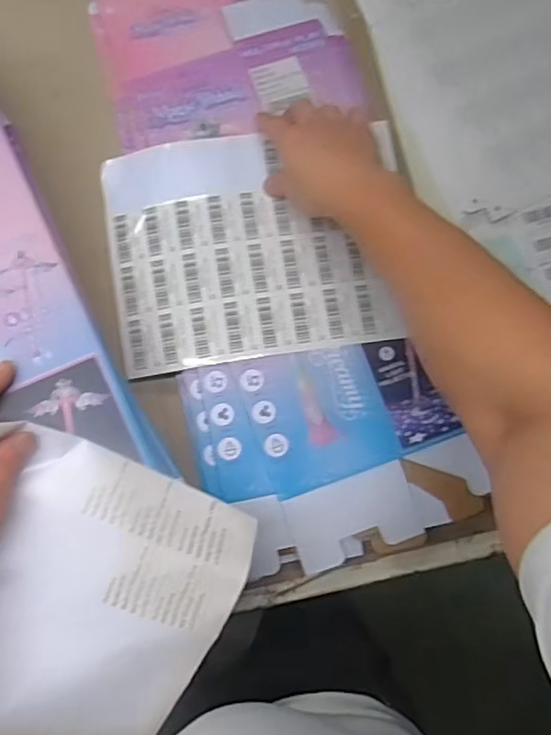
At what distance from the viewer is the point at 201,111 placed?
55.7cm

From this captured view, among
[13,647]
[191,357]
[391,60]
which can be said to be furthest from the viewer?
[391,60]

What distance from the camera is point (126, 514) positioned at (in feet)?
1.328

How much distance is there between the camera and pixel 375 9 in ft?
2.080

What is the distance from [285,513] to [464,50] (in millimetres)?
496

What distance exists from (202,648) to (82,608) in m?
0.087

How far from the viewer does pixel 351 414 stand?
1.738 feet

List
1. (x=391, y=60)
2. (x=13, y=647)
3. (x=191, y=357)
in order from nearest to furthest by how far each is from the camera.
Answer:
(x=13, y=647), (x=191, y=357), (x=391, y=60)

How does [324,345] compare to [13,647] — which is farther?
[324,345]

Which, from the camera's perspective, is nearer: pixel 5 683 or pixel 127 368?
pixel 5 683

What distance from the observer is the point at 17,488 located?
38.7 centimetres

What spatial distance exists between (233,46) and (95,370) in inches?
14.09

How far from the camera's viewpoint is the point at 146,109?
55.6 cm

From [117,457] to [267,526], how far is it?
0.161 meters

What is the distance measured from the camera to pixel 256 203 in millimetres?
548

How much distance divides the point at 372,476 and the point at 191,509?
0.584ft

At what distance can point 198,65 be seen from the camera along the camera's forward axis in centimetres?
56.7

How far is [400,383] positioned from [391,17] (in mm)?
386

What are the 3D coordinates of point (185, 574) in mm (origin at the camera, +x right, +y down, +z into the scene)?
(-63, 139, 403)

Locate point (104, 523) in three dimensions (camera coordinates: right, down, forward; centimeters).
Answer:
(-11.8, 10.5, 39.8)

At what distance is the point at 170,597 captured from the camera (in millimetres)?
401

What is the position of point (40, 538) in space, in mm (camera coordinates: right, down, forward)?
(-159, 115, 389)

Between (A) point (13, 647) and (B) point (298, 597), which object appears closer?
(A) point (13, 647)
